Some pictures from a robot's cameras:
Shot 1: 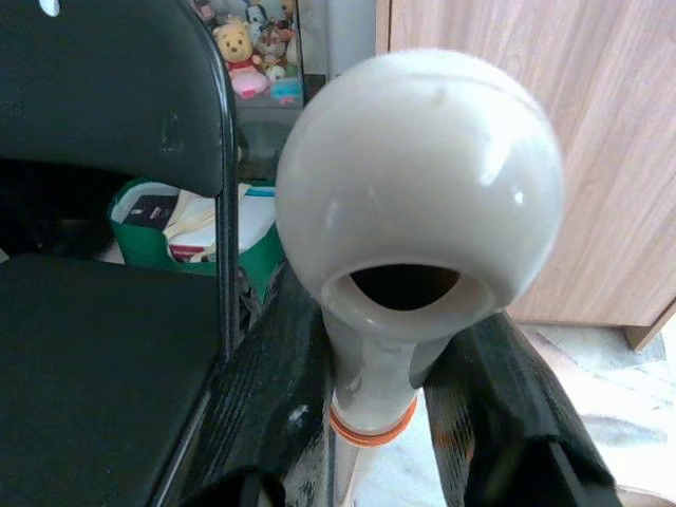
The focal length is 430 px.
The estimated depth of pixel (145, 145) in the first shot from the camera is 0.376 m.
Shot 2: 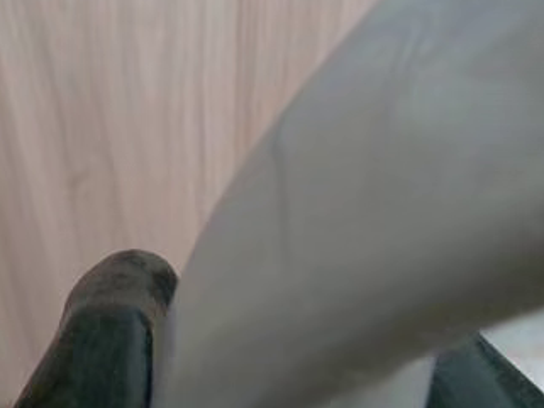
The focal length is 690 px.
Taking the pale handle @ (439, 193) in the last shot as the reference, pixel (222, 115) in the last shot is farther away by 0.480 m.
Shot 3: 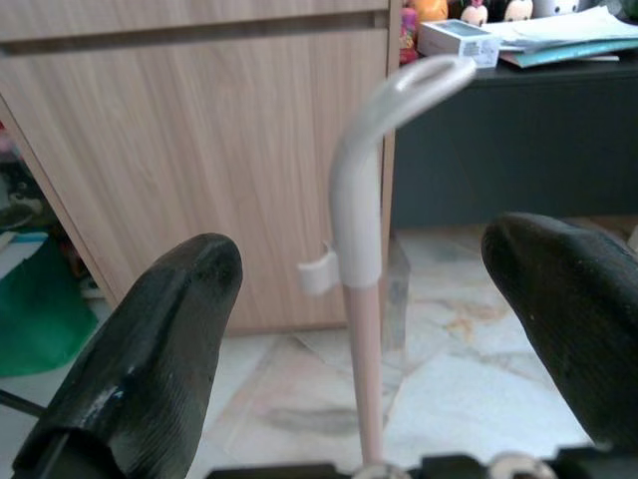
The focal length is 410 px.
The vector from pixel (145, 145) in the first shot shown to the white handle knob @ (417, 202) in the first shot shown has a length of 0.379 m.
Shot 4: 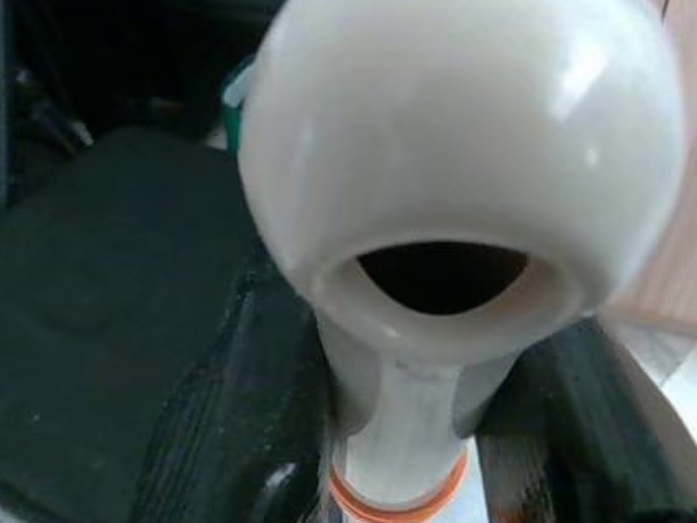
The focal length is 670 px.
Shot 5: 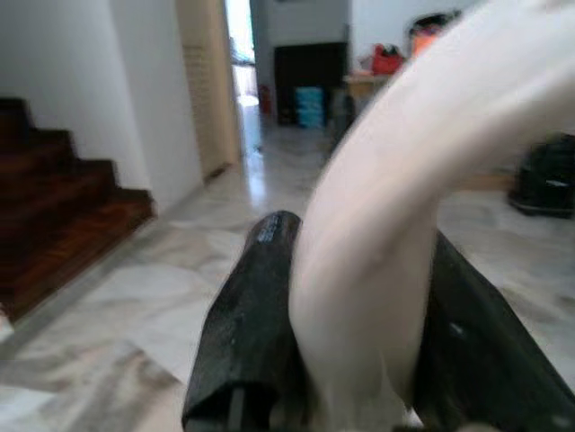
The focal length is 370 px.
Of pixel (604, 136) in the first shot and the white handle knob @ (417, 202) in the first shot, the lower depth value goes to the white handle knob @ (417, 202) in the first shot.
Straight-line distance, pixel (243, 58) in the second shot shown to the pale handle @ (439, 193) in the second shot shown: 0.465 m.
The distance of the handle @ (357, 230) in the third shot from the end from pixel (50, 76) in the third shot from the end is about 0.566 m.
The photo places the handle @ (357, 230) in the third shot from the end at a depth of 0.170 m.
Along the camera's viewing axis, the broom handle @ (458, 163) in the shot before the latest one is 0.056 m out.
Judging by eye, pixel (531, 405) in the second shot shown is 0.075 m from the camera.
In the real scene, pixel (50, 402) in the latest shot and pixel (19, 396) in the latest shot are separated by 0.099 m, point to point.
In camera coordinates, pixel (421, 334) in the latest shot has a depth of 0.060 m.
